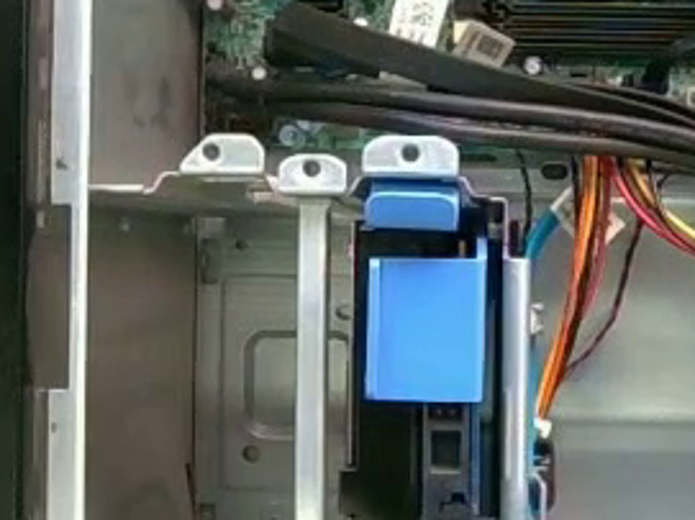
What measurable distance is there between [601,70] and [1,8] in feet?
0.65

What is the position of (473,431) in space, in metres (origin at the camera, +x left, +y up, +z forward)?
(-0.024, -0.032, 0.189)

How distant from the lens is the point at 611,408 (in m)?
0.33

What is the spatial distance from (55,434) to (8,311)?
0.02m

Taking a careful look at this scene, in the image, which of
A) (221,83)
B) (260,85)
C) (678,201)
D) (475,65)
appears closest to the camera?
(475,65)

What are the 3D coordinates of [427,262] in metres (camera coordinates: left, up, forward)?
(-0.015, 0.000, 0.184)

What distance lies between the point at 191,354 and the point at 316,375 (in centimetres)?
15.7

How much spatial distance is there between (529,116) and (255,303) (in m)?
0.13

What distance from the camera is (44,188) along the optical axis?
0.18m

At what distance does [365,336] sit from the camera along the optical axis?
0.614 ft

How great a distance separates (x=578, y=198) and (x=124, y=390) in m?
0.13

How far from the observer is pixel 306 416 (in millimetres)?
191

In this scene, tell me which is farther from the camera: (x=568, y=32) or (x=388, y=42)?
(x=568, y=32)

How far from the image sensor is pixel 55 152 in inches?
7.18

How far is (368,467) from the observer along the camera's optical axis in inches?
7.50

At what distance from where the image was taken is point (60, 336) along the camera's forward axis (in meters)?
0.18

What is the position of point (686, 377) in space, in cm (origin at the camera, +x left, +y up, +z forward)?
(-11.4, -4.0, 33.0)

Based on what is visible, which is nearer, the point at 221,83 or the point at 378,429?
the point at 378,429

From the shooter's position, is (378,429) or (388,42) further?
(388,42)

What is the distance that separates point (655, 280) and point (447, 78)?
123 millimetres

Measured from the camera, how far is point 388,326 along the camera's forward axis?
18.5cm

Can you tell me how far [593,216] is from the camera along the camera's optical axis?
0.26 m

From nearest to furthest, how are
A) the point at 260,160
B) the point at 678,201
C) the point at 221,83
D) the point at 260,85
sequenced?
the point at 260,160 → the point at 260,85 → the point at 221,83 → the point at 678,201
